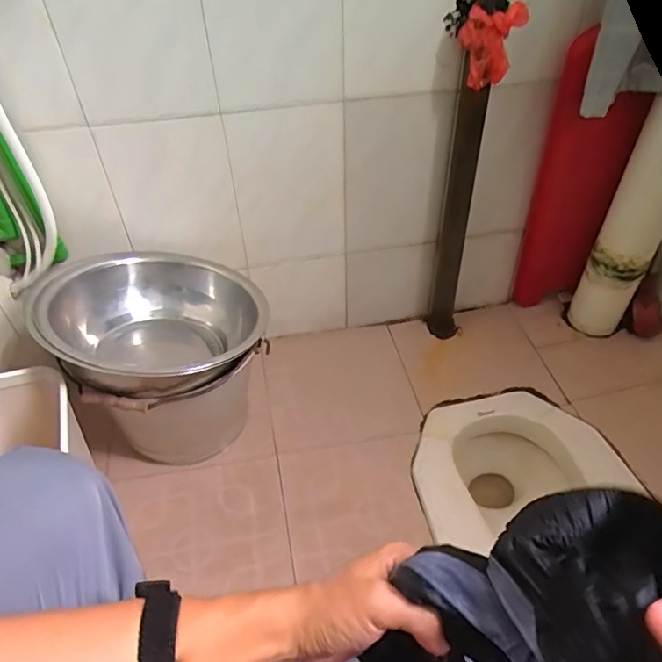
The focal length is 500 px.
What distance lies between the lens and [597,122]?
33.75 inches

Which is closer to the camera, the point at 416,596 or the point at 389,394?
the point at 416,596

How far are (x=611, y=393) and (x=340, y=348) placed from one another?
1.855 feet

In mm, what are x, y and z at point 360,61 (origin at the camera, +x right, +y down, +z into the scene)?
(46, -420, 787)

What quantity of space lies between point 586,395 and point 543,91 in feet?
1.94

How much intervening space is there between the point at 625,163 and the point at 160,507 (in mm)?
1040

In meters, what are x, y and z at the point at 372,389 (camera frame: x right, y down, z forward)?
(0.087, 0.121, 1.033)

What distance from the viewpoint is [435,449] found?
3.116ft

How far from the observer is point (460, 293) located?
1149 mm

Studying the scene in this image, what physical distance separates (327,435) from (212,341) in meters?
0.28

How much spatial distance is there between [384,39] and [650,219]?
0.59m

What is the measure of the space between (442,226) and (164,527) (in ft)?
2.50

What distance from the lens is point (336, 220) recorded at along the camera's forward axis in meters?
0.99

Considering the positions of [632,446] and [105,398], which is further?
[632,446]

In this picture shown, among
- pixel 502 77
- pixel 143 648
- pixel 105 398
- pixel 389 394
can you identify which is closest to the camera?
pixel 143 648

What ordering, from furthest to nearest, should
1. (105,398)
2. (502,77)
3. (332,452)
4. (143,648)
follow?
(332,452)
(502,77)
(105,398)
(143,648)

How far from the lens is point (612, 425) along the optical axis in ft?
3.20

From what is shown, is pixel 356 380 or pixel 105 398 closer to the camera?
pixel 105 398

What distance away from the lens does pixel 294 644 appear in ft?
1.04

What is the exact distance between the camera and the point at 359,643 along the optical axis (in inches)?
11.98

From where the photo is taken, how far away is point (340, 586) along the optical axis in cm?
32.3

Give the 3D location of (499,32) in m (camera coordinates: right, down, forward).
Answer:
(0.241, -0.427, 0.720)

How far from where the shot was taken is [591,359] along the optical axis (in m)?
1.06
